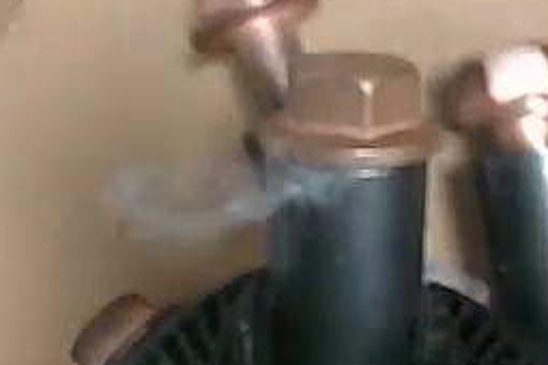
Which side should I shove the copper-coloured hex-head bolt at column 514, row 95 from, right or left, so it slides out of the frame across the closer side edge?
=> Left
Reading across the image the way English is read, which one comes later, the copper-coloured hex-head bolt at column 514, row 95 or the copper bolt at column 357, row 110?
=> The copper-coloured hex-head bolt
